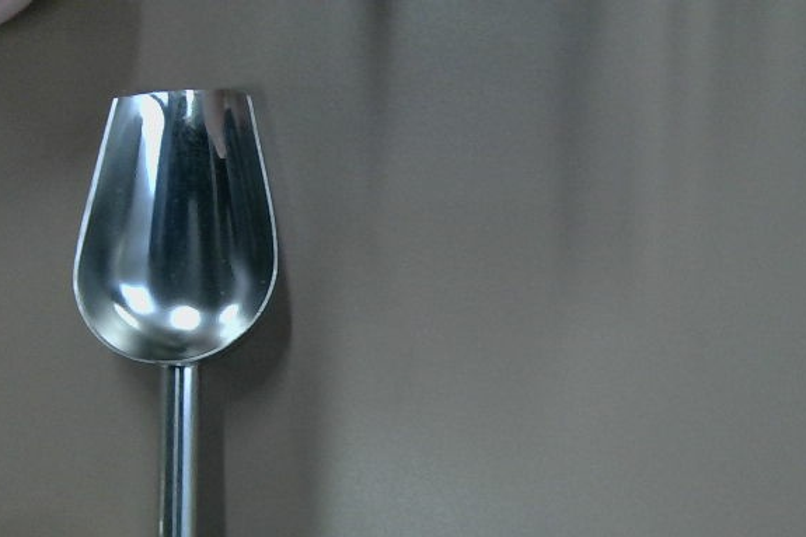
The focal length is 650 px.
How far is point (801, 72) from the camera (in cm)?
33.5
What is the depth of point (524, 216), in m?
0.343
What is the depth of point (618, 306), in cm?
34.3
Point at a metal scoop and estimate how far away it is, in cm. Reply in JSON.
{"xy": [175, 260], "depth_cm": 31.7}
